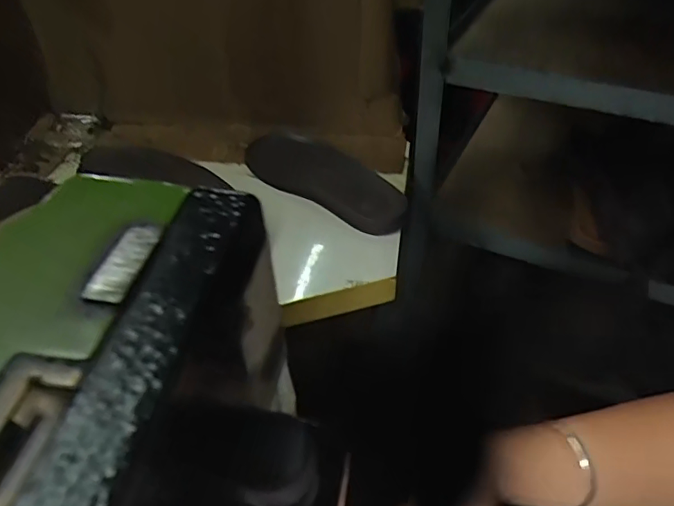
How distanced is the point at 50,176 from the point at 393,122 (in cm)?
46.9

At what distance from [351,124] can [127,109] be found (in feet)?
1.072

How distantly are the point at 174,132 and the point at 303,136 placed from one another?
0.176 meters

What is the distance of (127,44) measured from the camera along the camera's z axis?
0.716m

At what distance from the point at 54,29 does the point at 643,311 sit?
85.6 centimetres

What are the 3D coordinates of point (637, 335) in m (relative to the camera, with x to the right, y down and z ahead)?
(0.400, 0.110, 0.716)

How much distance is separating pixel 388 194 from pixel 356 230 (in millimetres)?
62

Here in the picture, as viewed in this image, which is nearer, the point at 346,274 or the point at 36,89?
the point at 346,274

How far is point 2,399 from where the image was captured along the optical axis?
65 millimetres

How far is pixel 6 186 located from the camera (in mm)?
586

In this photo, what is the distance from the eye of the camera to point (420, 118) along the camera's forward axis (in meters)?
0.738

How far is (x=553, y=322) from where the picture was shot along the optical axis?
74.7 cm

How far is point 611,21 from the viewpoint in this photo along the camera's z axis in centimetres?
81.6

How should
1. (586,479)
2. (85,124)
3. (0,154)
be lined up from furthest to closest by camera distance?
1. (85,124)
2. (0,154)
3. (586,479)

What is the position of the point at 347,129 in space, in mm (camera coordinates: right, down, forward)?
(15, -179, 779)

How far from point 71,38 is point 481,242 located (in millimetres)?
622

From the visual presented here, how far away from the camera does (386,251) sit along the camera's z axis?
0.593 meters

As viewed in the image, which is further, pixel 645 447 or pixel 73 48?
pixel 73 48

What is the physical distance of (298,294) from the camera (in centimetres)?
55.5

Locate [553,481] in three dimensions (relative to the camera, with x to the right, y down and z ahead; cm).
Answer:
(14.7, 15.5, 36.7)

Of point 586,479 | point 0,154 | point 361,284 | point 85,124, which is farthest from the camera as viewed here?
point 85,124

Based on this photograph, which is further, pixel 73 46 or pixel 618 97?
pixel 73 46

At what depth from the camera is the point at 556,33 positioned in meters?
0.806
